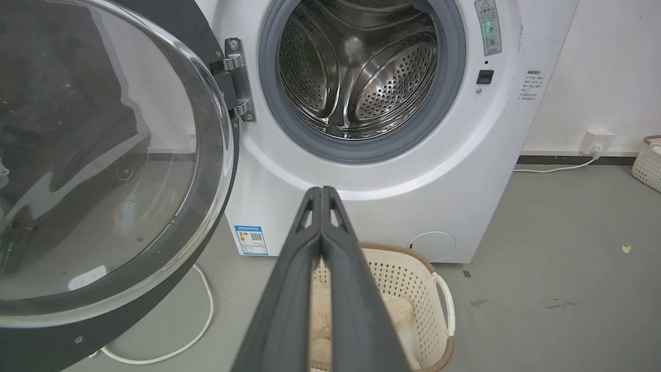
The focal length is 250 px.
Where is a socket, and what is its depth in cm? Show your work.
Location: (600, 137)
Endpoints: (590, 154), (602, 129)
Span in the image = √((602 - 590)² + (154 - 129)²) = 28 px
True span ≈ 10.4 cm
Distance = focal length · true span / span in the image = 250 · 10.4 / 28 = 92.9 cm
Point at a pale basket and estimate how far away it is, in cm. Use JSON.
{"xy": [407, 278], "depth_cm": 54.7}
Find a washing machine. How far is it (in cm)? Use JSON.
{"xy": [267, 91], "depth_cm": 44.7}
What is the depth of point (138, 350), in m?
0.522
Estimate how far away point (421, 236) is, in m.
0.593
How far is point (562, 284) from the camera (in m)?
0.609
